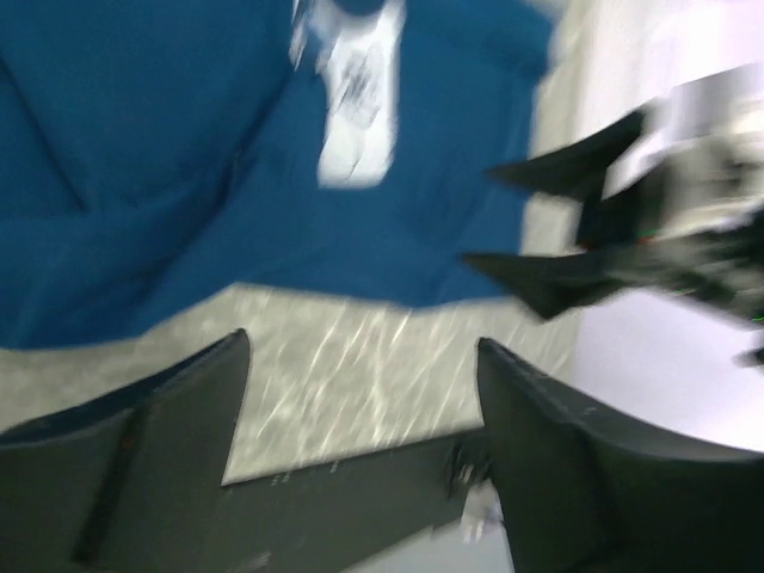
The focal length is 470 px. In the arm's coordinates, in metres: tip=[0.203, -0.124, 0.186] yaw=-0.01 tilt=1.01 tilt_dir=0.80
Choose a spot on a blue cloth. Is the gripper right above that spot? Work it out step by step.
Blue cloth: pixel (162, 122)
Spot straight below the gripper: (146, 273)
Error right in the image ≈ 0.016 m
Error up in the image ≈ 0.083 m
Image right, in the arm's axes = (cos(yaw), sin(yaw)) = (cos(-0.01), sin(-0.01)) = (1.000, -0.010)
Image up, in the arm's axes = (-sin(yaw), cos(yaw)) = (0.010, 1.000)
Move = error right × image right + error up × image up = 0.016 × (1.000, -0.010) + 0.083 × (0.010, 1.000) = (0.017, 0.083) m
New position = tip + move = (0.203, -0.124) + (0.017, 0.083) = (0.220, -0.041) m
Distance to move = √(0.017² + 0.083²) = 0.085 m
Lined up (within 0.02 m)? 0.085 ≥ 0.02, so no
